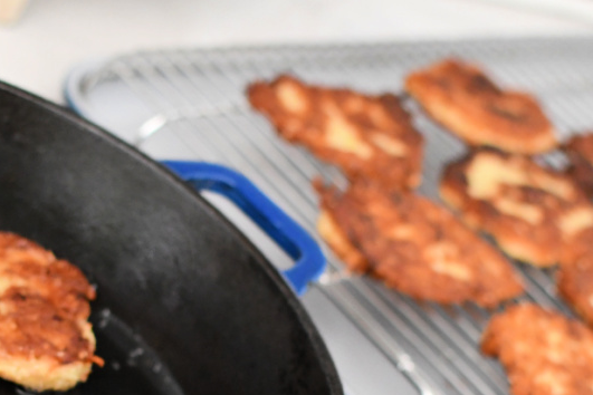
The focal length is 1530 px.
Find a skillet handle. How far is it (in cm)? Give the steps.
Pixel: (259, 217)
Edge pixels: (164, 161), (323, 270)
Size in pixels = √((323 - 164)² + (270 - 161)²) = 193 px
Physical size ≈ 7.7 cm
Distance = focal length · physical size / size in pixels = 1530 · 7.7 / 193 = 61.0 cm
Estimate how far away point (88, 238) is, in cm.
61.0
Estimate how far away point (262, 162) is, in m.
0.718
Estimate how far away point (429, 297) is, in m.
0.664
